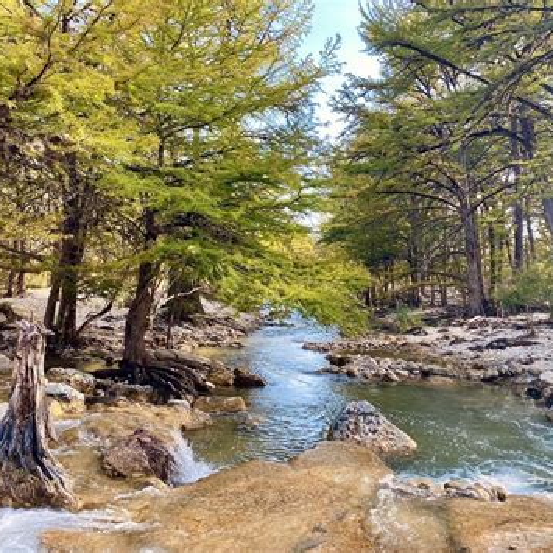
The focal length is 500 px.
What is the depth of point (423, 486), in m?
5.160
